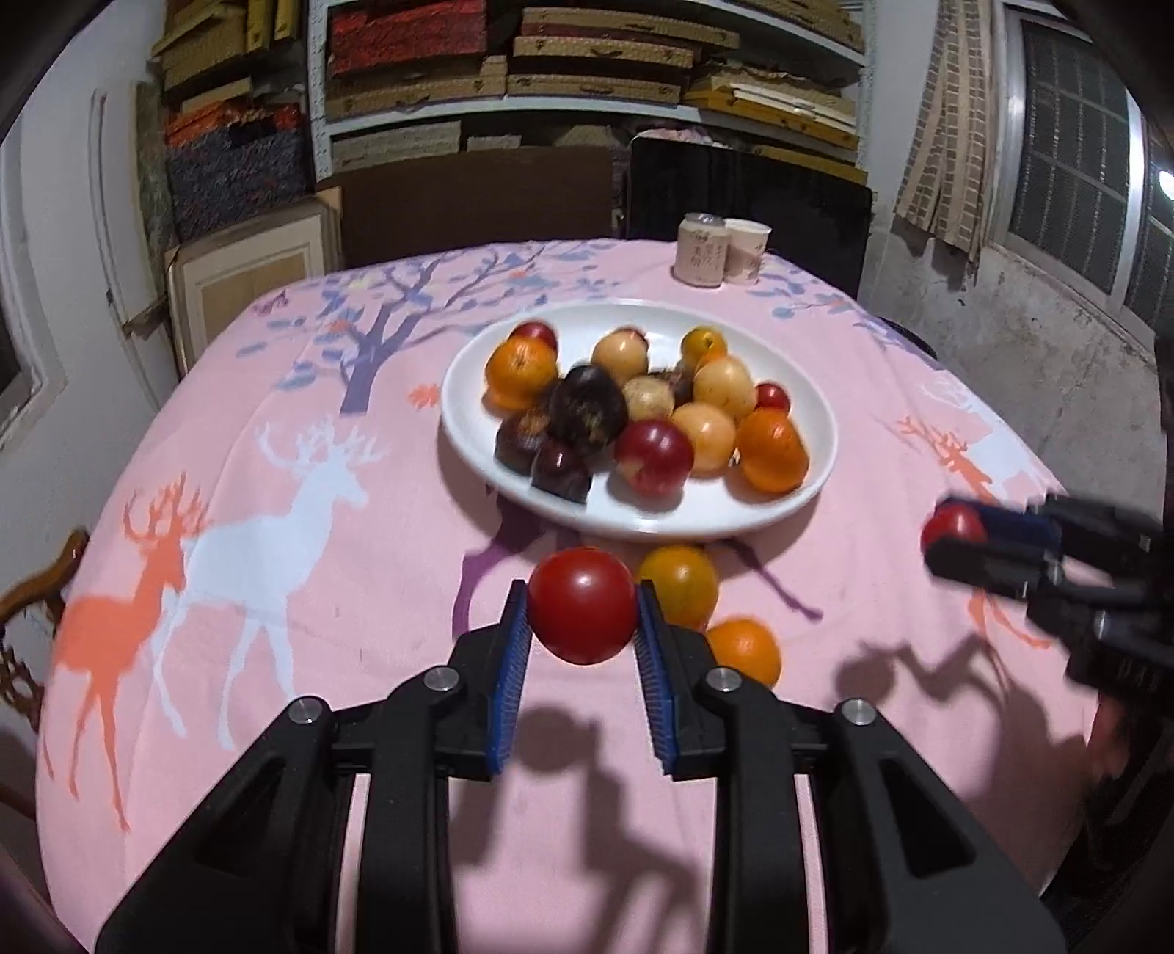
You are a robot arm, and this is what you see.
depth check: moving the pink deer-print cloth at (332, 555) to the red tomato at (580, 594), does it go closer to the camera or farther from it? closer
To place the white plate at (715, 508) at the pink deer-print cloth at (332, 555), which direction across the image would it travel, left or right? left
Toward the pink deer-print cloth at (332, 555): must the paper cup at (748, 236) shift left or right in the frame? left
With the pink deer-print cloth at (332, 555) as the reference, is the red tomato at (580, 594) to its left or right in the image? right
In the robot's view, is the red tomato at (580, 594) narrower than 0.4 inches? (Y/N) N
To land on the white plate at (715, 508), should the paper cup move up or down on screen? down
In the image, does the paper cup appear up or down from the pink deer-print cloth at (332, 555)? up
